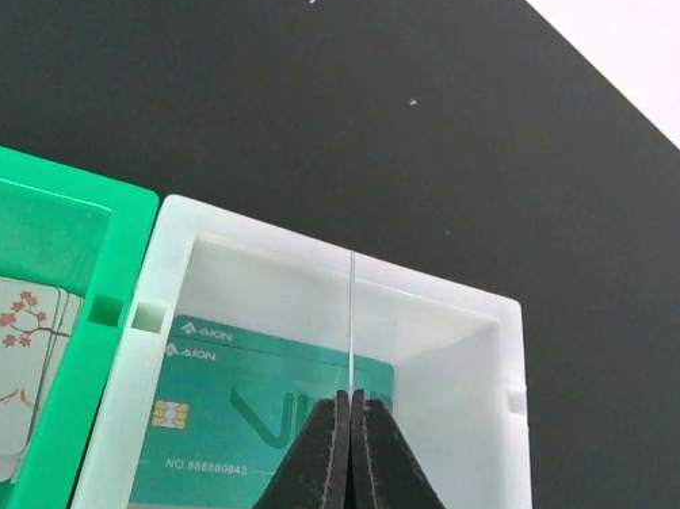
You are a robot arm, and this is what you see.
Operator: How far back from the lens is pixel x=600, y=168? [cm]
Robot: 38.2 cm.
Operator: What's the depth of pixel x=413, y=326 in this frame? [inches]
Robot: It's roughly 7.3 in from the lens.
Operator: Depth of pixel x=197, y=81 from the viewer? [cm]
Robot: Its depth is about 26.2 cm.
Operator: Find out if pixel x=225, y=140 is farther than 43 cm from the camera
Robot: no
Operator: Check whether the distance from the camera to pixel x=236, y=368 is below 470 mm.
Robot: yes
